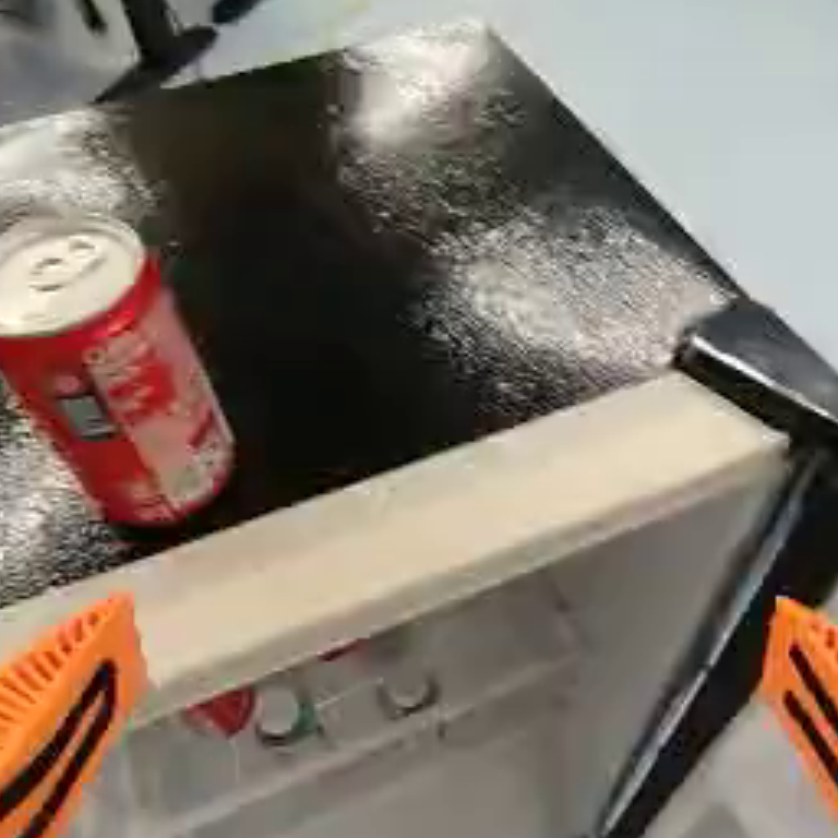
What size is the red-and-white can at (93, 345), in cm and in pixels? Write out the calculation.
Physical span ~ 11.3 cm
Edges: (15, 227), (200, 505)
Span in the image = sqrt((200 - 15)**2 + (505 - 227)**2) = 334 px
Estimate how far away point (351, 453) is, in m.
0.320
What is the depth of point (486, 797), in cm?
85.4
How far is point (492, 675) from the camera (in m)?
0.691
